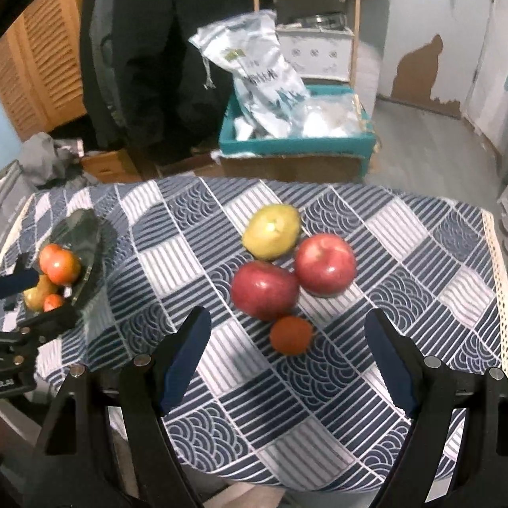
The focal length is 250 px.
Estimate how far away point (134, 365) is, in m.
0.066
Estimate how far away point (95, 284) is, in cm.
28.3
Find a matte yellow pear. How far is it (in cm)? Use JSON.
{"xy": [271, 235], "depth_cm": 27.8}
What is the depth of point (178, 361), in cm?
7.5
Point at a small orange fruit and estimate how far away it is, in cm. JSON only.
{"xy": [291, 334], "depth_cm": 23.7}
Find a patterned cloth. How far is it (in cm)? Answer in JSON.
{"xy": [397, 237], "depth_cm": 32.6}
